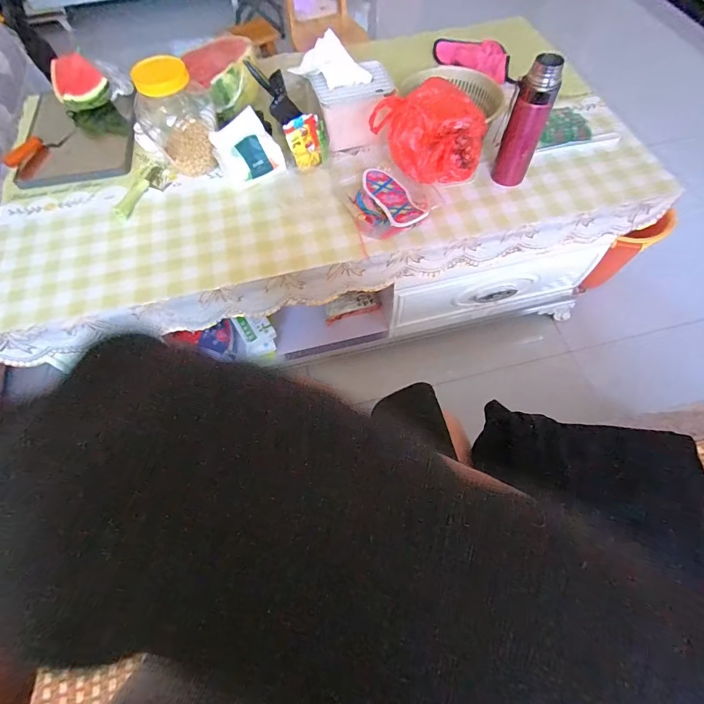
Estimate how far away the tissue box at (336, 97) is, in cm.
82.6
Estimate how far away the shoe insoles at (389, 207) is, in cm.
71.9
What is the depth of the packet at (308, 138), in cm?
78.8
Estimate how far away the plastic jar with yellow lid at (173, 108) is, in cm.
75.8
